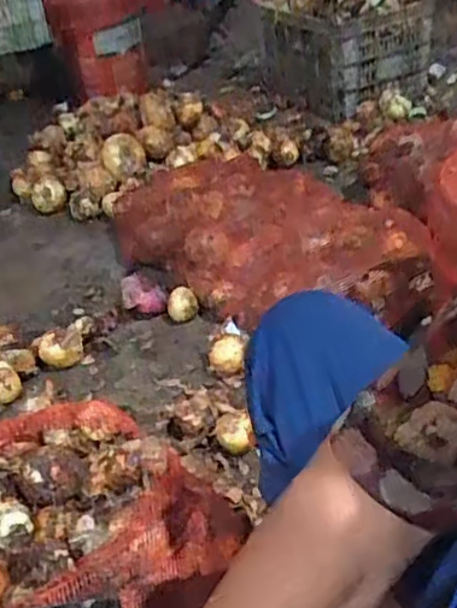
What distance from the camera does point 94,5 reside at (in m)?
2.16

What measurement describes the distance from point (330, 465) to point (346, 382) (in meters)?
0.24

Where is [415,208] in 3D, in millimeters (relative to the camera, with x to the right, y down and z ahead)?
(351, -178, 1288)

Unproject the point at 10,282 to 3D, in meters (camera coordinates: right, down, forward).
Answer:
(-0.455, -0.044, 1.417)

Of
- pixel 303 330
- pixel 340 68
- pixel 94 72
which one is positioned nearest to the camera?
pixel 303 330

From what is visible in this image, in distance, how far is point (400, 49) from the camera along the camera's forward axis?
1.87 m

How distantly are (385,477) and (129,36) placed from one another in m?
1.94

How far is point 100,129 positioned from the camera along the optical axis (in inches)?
66.69

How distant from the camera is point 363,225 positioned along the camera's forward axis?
4.098 feet

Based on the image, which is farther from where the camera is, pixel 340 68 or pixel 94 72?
pixel 94 72

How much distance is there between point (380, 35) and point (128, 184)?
2.534 ft

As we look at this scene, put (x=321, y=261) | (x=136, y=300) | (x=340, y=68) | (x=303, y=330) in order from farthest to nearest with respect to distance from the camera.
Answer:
(x=340, y=68) → (x=136, y=300) → (x=321, y=261) → (x=303, y=330)

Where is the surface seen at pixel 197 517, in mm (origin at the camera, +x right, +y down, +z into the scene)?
(-37, 255, 790)

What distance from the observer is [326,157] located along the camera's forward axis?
171.2 centimetres

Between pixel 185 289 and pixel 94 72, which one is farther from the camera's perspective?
pixel 94 72

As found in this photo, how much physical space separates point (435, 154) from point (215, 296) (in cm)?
51.5

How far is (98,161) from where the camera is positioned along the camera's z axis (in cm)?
167.9

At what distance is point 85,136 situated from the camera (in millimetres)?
1728

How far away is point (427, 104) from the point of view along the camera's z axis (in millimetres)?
1956

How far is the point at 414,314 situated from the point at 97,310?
24.20 inches

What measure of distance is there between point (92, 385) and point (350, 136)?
0.98 m

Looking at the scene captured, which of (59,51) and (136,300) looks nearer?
(136,300)

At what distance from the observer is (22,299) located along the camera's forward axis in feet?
4.61
